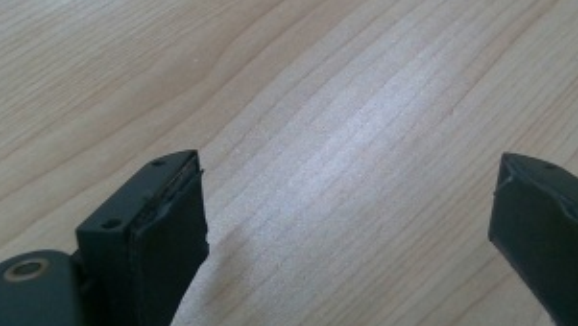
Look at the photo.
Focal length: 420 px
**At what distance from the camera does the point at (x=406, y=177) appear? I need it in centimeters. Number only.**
13.5

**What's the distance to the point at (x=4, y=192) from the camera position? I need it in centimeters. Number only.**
13.7

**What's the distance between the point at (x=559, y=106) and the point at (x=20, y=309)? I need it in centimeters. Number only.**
16.5

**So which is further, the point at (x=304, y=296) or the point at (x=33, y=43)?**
point at (x=33, y=43)

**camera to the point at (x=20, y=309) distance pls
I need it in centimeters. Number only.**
6.4

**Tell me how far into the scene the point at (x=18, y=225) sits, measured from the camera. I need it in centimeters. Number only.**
13.2

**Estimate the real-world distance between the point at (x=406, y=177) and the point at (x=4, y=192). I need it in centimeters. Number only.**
12.7

